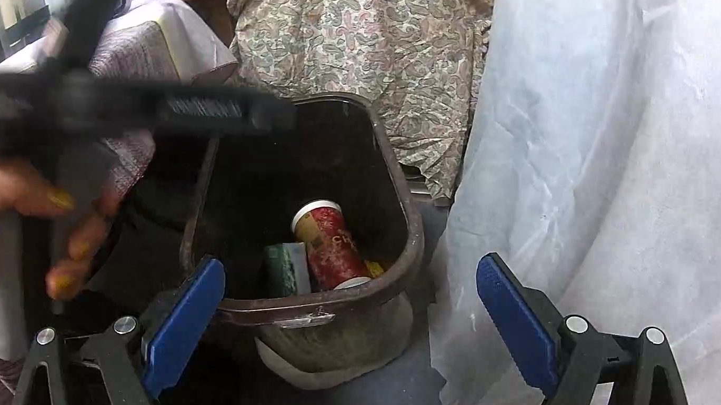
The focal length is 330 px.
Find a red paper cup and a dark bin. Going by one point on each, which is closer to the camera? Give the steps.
Red paper cup: at (337, 264), depth ≈ 41.2 cm
Dark bin: at (254, 183), depth ≈ 47.0 cm
Comparison: 41.2 < 47.0
Answer: red paper cup
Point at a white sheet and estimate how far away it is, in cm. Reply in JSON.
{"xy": [617, 164], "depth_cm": 14.3}
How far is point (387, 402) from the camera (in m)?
0.514
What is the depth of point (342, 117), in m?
0.438
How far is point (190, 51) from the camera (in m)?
0.353
